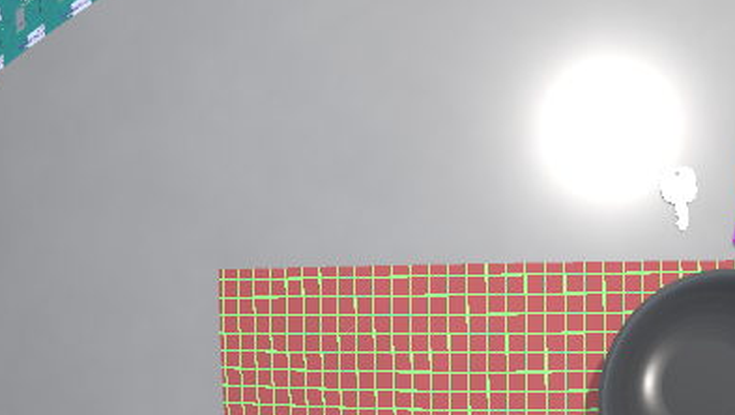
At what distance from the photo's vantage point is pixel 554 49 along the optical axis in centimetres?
43.0

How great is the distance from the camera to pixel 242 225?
48.1 cm

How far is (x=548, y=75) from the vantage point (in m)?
0.43

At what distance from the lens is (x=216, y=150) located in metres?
0.49

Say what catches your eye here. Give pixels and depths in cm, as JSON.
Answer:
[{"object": "key", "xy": [677, 191], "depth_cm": 39.3}, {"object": "bowl", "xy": [719, 393], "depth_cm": 36.6}]

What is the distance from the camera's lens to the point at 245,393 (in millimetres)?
464
